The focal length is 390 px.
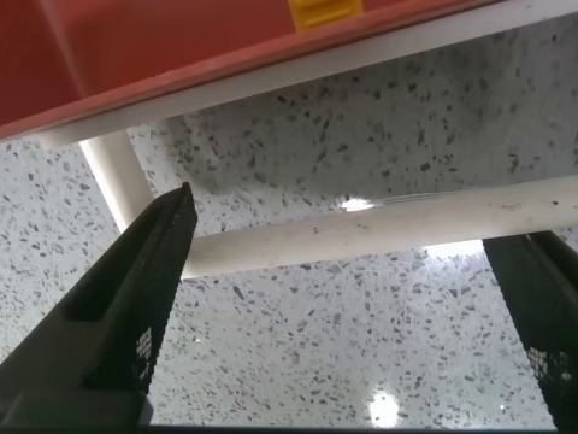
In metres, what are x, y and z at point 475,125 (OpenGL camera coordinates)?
(0.062, 0.030, -0.127)

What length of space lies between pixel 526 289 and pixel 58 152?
177 millimetres

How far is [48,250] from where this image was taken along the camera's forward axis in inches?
7.47

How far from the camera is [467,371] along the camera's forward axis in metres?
0.17

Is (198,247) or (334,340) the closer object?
(198,247)

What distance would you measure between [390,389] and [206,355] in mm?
91

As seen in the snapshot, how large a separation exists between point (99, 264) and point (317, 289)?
0.322 ft

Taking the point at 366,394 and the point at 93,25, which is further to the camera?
the point at 366,394

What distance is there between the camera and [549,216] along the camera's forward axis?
9.1cm

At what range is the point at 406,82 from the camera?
0.415ft

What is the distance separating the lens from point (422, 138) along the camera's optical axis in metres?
0.13

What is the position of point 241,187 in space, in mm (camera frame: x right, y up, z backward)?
(-18, 12, -155)

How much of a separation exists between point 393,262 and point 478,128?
0.192ft

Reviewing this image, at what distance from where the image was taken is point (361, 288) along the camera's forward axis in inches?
6.36

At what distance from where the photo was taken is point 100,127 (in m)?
0.11

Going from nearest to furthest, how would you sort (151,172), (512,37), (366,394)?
1. (512,37)
2. (151,172)
3. (366,394)

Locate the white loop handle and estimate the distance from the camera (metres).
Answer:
(406,223), 0.102 metres

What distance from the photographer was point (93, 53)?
0.14m
